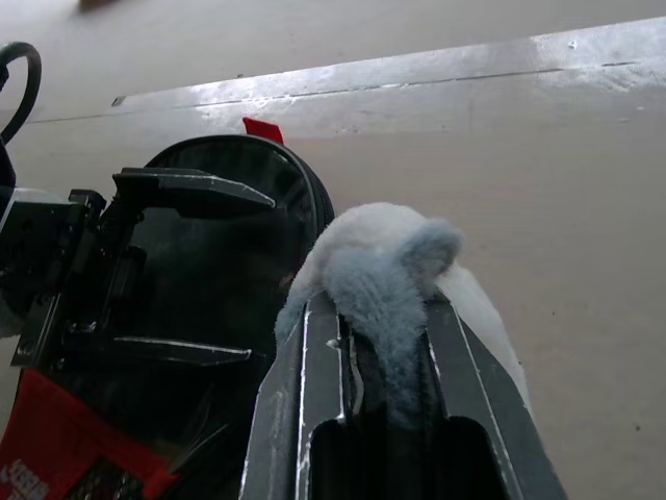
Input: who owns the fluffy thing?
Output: Can't tell who owns it from a photo.
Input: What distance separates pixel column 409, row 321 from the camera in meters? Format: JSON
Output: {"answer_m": 0.070}
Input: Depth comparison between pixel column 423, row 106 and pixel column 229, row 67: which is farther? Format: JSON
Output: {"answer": "pixel column 229, row 67"}
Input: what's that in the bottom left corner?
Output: A red piece with some pale lettering on it.
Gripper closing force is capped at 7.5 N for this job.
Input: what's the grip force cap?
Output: 7.5 N
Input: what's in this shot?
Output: Two dark grippers over a pale surface, one at a fluffy grey-blue and white item and the other over a black round-ended object with red parts.
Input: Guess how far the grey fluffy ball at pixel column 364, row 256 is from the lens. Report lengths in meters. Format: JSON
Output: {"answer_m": 0.083}
